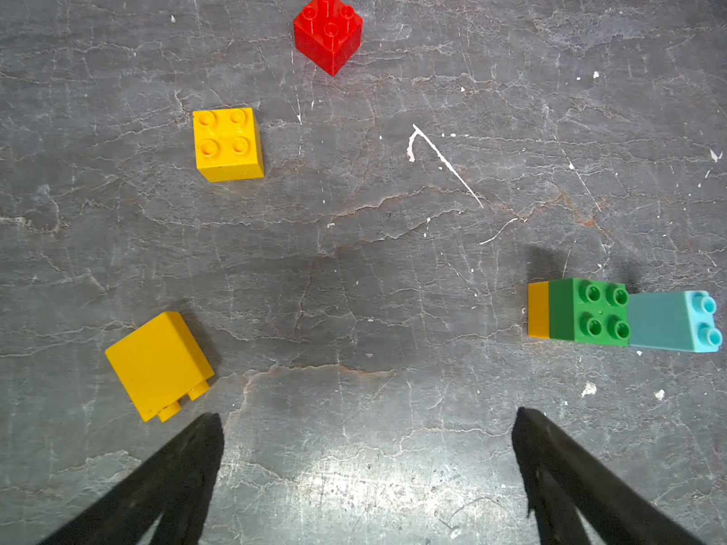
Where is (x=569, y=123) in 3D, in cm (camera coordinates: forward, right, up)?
(21.7, 15.1, 10.2)

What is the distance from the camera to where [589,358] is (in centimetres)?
19.7

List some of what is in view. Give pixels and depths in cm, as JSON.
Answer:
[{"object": "tipped yellow brick", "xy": [157, 363], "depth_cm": 15.2}, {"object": "upright yellow brick", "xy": [225, 144], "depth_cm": 16.6}, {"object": "red brick", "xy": [329, 33], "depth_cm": 17.9}, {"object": "light blue brick", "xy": [674, 320], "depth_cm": 17.4}]

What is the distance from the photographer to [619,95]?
0.23m

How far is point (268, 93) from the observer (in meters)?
0.19

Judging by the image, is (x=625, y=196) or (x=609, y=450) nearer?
(x=609, y=450)

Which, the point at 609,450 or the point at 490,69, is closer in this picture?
the point at 609,450

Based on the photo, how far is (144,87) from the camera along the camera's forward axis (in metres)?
0.18

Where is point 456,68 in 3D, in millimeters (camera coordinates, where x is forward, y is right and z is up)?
(211, 67, 136)

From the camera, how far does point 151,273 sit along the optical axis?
0.564 ft

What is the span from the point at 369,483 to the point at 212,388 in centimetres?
9.8

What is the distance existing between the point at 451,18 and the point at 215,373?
272 millimetres

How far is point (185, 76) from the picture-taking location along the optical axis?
7.38 inches

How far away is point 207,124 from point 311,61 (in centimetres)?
8.3

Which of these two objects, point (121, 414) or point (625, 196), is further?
point (625, 196)

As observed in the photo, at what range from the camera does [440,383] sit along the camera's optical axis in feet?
0.60

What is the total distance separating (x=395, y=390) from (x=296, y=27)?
0.703 feet

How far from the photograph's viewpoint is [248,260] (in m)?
0.18
